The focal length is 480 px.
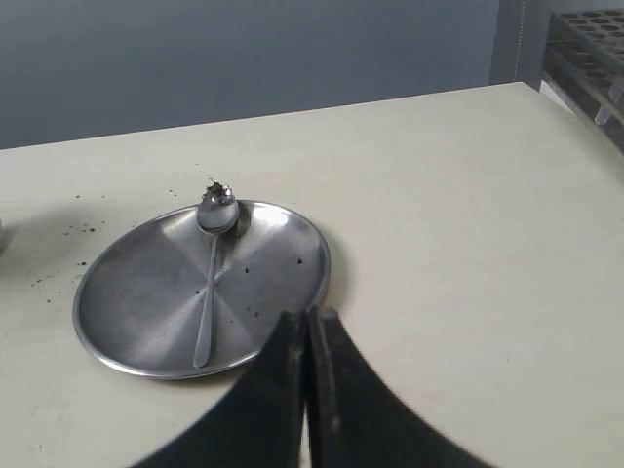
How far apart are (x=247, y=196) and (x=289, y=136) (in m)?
0.147

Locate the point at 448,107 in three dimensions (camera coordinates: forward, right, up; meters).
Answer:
(0.657, 0.188, 0.146)

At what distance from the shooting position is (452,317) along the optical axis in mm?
358

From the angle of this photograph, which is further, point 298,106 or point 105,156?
point 298,106

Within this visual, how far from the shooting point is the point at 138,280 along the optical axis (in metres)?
0.413

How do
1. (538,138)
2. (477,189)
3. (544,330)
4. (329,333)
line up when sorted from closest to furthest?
(329,333) → (544,330) → (477,189) → (538,138)

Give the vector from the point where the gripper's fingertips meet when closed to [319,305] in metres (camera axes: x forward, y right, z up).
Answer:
(0.252, 0.007, -0.038)

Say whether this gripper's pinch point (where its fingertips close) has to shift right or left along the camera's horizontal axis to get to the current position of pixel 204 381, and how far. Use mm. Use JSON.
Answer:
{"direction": "left", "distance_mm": 73}

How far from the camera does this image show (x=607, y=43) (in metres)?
0.521

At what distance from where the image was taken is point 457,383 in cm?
31.4

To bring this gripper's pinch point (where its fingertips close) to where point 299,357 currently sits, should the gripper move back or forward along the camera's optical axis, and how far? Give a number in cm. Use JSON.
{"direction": "back", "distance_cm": 2.9}

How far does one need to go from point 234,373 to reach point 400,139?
368mm

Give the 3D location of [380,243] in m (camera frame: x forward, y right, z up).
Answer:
(0.437, 0.064, -0.026)

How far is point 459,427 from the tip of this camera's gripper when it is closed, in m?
0.214

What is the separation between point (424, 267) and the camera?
40.5cm

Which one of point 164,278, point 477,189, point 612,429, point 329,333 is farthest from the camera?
point 477,189

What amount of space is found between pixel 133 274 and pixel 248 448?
0.384 meters

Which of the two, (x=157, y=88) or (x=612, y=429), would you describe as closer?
(x=612, y=429)

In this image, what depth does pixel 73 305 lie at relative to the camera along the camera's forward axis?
37.9 centimetres

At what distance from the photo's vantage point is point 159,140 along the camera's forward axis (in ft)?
2.175

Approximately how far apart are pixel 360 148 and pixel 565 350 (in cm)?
33.2

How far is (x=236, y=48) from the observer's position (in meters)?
0.841

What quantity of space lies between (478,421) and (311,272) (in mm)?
165

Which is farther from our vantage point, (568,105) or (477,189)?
(568,105)

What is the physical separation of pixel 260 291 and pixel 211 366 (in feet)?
0.263

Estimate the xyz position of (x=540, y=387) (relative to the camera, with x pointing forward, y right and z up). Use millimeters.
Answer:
(306, 145, -109)

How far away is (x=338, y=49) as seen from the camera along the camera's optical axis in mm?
864
